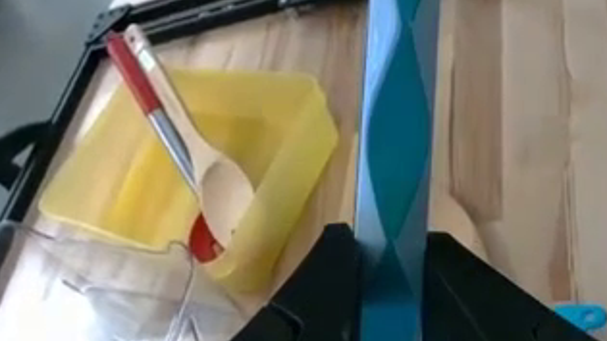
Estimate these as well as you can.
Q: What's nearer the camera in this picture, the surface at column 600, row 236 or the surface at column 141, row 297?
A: The surface at column 600, row 236
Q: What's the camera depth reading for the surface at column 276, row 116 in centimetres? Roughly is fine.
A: 61 centimetres
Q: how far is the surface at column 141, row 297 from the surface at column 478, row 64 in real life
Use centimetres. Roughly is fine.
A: 36 centimetres
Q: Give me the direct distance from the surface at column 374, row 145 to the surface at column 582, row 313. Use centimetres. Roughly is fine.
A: 32 centimetres
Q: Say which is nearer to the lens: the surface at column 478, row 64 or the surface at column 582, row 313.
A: The surface at column 582, row 313
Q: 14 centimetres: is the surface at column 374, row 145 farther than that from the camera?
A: No
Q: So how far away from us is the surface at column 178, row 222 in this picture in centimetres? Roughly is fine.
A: 60 centimetres
